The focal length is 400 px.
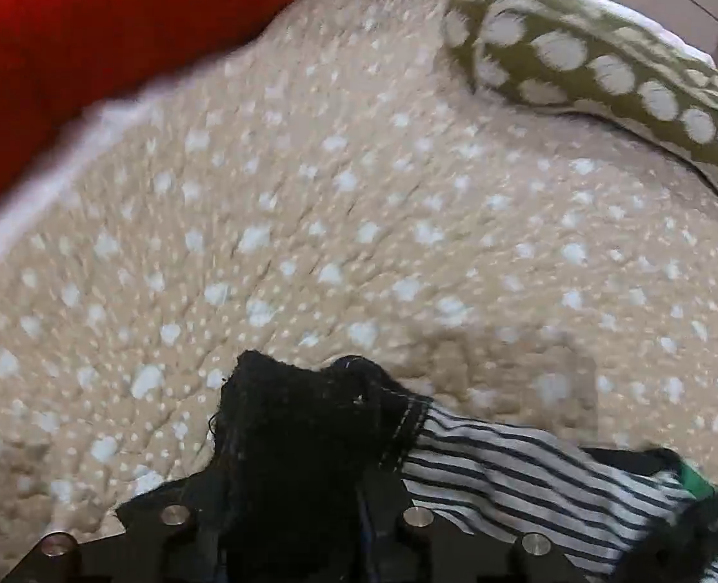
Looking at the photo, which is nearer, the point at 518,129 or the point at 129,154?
the point at 129,154

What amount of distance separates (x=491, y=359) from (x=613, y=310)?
0.092 metres

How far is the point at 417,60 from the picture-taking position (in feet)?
1.206

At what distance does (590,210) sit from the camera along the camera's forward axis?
241 millimetres

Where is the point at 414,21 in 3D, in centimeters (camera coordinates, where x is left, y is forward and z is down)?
(-8.9, 43.5, -35.9)

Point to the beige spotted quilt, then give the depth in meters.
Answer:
(363, 214), 0.226 meters

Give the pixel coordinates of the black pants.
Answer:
[299, 460]

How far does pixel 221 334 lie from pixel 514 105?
1.047 feet

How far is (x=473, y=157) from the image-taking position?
267 mm

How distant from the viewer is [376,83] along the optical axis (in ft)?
1.091

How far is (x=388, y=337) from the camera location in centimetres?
18.3

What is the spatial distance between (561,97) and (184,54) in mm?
373

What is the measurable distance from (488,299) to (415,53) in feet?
1.052

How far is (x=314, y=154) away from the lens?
0.259 meters

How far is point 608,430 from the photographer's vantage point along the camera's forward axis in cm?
15.8

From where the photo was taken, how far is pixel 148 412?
157 mm

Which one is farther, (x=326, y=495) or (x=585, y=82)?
(x=585, y=82)

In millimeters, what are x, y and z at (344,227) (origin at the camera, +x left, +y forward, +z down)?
(8, 220, -36)

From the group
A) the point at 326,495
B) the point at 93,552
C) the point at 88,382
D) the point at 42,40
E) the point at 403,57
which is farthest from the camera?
the point at 403,57
